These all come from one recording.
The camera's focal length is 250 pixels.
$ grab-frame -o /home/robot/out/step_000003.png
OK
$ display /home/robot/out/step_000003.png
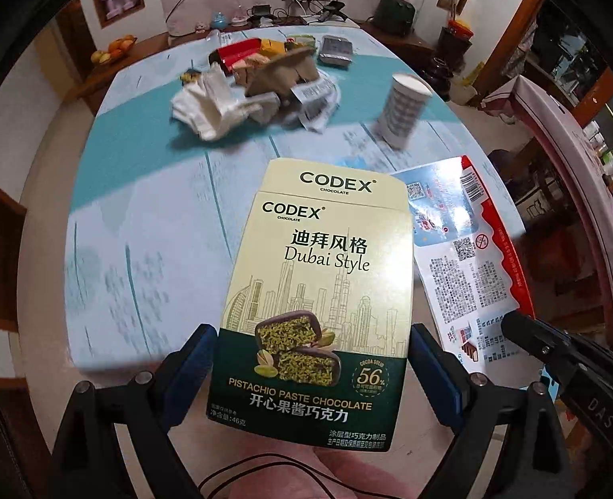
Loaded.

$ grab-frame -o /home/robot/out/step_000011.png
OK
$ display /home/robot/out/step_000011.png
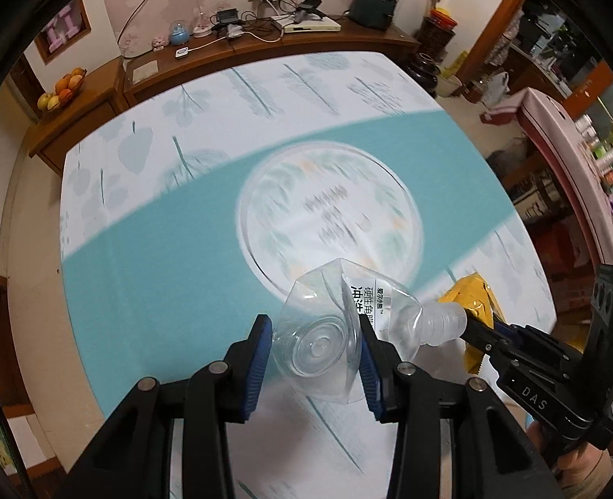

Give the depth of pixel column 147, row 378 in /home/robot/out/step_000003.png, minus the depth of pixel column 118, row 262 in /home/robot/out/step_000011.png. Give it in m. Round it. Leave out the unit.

-0.15

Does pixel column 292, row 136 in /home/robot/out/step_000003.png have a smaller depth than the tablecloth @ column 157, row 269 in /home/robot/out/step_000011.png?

No

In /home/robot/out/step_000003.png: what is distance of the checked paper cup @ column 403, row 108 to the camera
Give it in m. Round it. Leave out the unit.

0.24

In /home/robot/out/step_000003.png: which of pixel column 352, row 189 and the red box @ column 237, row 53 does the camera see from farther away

red box @ column 237, row 53

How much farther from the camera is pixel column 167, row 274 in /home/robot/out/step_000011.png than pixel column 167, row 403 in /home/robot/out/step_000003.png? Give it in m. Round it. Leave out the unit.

0.16

